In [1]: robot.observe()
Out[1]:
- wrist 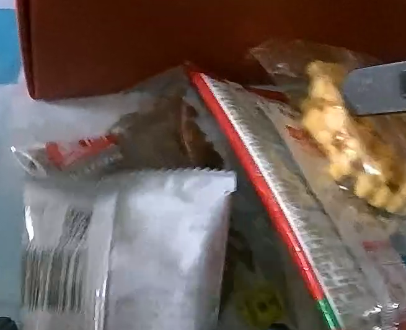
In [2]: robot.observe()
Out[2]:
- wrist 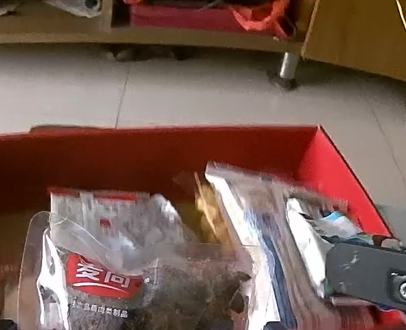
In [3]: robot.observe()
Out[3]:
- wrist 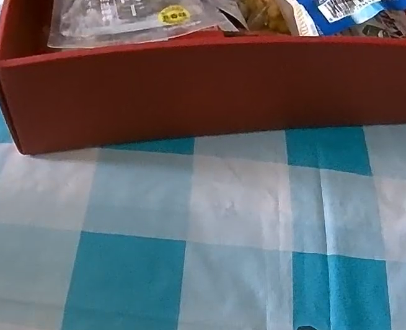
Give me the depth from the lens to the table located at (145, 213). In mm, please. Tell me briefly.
Maybe 243 mm.

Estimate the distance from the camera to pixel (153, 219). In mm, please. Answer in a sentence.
It's roughly 242 mm from the lens.

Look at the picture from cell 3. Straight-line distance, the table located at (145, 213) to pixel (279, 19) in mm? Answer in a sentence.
I'd say 182 mm.

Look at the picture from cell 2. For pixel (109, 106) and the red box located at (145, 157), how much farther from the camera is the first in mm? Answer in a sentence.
That's about 582 mm.

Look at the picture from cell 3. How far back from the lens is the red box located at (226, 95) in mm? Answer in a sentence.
The depth is 257 mm.

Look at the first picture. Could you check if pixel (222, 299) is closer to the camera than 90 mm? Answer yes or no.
No

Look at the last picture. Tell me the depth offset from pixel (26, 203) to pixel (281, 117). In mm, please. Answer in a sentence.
It's 36 mm deeper.

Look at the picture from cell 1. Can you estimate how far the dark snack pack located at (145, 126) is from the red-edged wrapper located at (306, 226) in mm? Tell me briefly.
Around 72 mm, point to point.

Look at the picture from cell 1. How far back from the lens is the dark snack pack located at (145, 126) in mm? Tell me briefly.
181 mm, roughly.

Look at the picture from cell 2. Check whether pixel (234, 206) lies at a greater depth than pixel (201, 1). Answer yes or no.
No

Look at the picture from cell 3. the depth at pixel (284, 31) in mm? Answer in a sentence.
Pixel (284, 31) sits about 325 mm away.

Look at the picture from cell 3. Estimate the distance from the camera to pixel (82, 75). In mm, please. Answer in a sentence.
Pixel (82, 75) sits about 226 mm away.

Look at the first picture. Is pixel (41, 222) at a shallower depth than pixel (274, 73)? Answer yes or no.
Yes

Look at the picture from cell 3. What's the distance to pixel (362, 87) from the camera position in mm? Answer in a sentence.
I'd estimate 269 mm.

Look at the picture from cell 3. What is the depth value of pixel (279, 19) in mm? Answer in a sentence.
The camera is 330 mm from pixel (279, 19).

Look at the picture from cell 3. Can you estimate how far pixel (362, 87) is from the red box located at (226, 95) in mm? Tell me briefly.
About 85 mm apart.

